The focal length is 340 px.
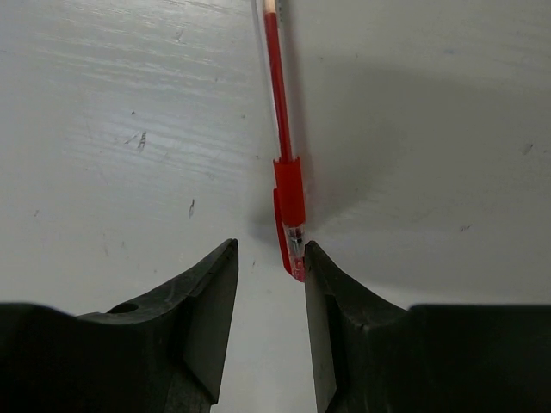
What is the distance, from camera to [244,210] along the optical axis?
0.502 ft

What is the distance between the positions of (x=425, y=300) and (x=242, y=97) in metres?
0.135

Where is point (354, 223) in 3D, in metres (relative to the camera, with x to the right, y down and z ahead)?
(0.031, 0.008, 0.149)

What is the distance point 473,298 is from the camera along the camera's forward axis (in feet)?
0.548

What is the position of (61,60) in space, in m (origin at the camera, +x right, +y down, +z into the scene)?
(-0.082, -0.053, 0.123)

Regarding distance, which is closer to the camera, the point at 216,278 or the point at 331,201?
the point at 216,278

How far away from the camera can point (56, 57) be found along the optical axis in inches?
4.82

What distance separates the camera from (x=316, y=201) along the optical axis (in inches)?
5.71

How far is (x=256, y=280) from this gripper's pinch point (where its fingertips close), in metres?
0.039

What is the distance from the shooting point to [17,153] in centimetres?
15.1

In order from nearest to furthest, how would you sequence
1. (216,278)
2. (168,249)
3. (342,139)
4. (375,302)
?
1. (375,302)
2. (216,278)
3. (342,139)
4. (168,249)

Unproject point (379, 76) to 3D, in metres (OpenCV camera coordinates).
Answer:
(0.032, -0.043, 0.112)

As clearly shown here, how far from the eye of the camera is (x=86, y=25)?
0.114 m

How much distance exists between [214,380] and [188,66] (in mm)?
105

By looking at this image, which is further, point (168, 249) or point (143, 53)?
point (168, 249)

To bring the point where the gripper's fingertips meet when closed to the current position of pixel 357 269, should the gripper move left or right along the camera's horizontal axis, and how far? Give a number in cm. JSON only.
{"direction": "right", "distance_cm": 4.3}

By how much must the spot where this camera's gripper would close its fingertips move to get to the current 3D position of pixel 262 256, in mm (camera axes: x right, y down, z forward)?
(-5, 7, 20)

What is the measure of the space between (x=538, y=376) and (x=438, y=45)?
10.2cm

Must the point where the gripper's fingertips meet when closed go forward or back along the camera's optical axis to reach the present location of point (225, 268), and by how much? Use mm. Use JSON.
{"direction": "back", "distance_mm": 29}

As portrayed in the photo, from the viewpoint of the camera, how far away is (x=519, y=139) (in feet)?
0.387

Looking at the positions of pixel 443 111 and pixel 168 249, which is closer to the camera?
pixel 443 111

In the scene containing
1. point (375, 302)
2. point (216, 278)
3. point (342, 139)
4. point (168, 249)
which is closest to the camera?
point (375, 302)

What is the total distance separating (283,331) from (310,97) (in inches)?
5.67

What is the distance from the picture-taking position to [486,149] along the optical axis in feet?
0.398

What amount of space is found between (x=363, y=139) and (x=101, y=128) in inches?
4.16

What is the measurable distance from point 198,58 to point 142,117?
35 millimetres

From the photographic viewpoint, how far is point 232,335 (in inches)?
8.47
